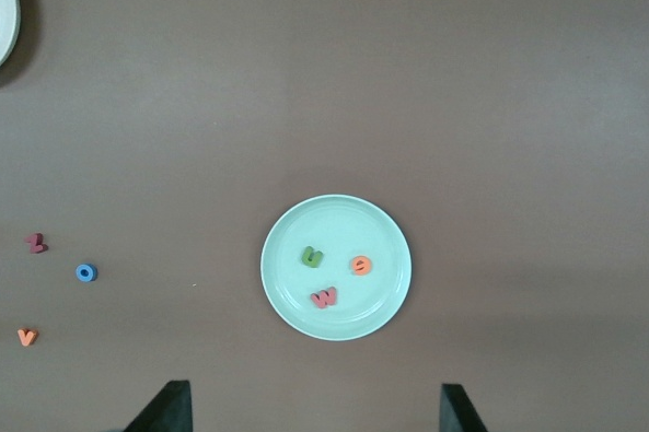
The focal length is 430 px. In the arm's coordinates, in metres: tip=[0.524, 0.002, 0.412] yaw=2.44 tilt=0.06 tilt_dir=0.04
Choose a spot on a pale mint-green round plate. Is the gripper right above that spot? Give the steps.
Pale mint-green round plate: pixel (343, 226)
Spot straight below the gripper: (349, 236)
Error right in the picture ≈ -0.010 m
Error up in the picture ≈ 0.013 m
Picture right, in the arm's axes = (cos(yaw), sin(yaw)) = (cos(2.44), sin(2.44)) = (-0.764, 0.645)
Picture up, in the arm's axes = (-sin(yaw), cos(yaw)) = (-0.645, -0.764)
Move = error right × picture right + error up × picture up = -0.010 × (-0.764, 0.645) + 0.013 × (-0.645, -0.764) = (-0.001, -0.016) m
Goal = tip + move = (0.524, 0.002) + (-0.001, -0.016) = (0.523, -0.014) m
Length of the move = √((-0.001)² + (-0.016)²) = 0.016 m
Lined up (within 0.02 m)? 0.016 < 0.02, so yes
